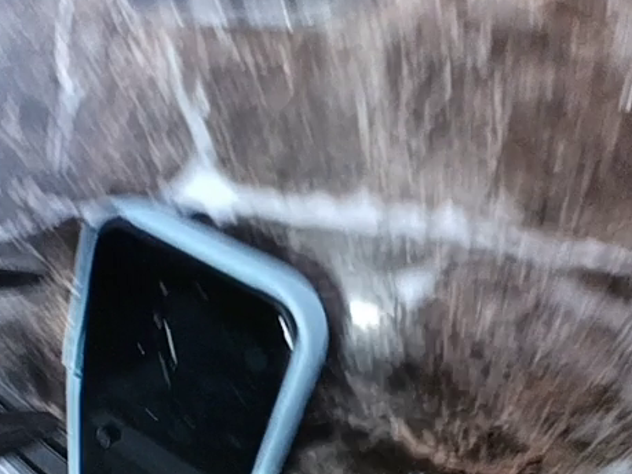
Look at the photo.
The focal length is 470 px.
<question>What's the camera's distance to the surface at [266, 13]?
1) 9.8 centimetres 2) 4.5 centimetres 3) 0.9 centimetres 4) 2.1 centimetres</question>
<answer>1)</answer>
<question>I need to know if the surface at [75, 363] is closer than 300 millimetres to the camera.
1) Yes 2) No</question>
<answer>1)</answer>
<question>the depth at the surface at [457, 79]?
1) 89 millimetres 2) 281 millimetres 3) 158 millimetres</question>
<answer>1)</answer>
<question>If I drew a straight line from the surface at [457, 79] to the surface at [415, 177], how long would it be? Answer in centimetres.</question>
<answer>2.2 centimetres</answer>
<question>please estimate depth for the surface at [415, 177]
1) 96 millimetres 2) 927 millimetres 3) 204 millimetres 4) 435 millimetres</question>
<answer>1)</answer>
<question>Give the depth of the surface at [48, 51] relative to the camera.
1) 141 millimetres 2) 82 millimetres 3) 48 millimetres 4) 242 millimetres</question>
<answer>1)</answer>
